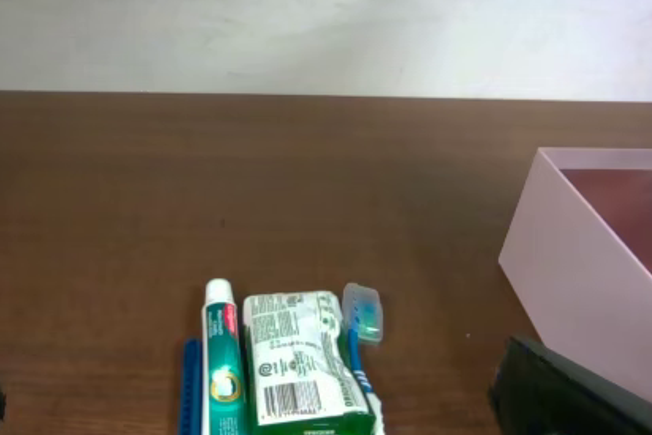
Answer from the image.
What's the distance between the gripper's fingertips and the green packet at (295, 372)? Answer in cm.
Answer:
16.7
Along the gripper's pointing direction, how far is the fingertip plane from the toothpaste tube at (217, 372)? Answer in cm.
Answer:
12.6
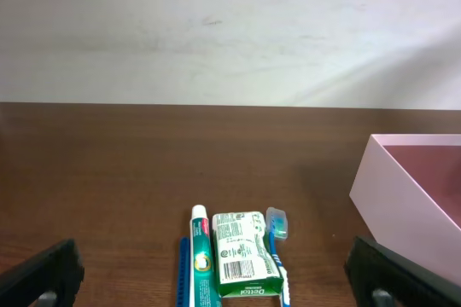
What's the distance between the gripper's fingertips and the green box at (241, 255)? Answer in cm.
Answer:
16.7
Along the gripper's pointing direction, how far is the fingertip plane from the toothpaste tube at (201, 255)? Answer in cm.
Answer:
12.5
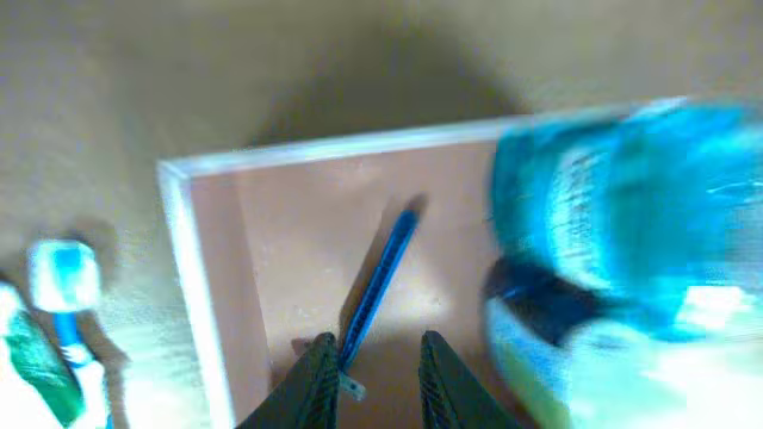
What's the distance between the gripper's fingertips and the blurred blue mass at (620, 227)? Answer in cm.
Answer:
9.4
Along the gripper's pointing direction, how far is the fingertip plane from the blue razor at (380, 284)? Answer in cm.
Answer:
12.8
